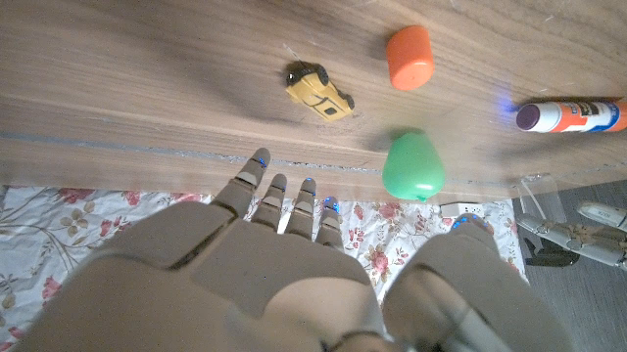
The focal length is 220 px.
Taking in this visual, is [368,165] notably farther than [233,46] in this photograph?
Yes

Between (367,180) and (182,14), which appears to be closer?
(182,14)

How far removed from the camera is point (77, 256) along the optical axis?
0.430 meters

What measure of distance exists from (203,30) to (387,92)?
14.4 cm

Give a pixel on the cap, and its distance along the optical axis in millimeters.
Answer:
[410, 57], 130 millimeters

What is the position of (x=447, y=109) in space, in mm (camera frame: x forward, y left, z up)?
(220, -130, 69)

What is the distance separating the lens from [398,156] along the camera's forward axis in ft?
0.833

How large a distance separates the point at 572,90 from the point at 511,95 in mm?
52

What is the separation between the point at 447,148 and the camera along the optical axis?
314mm

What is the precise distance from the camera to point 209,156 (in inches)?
12.33

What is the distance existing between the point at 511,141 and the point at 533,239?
321 mm

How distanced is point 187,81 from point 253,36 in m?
0.071

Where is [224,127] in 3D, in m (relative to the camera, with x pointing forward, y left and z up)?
(0.239, 0.101, 0.057)

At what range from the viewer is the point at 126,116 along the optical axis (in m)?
0.213

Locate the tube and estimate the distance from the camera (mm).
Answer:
(575, 116), 203 mm

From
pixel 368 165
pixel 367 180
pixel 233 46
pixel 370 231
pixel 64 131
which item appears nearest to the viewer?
pixel 233 46

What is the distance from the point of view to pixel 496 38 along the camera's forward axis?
5.71 inches

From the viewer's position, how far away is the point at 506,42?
148 mm

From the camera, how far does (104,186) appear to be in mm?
429
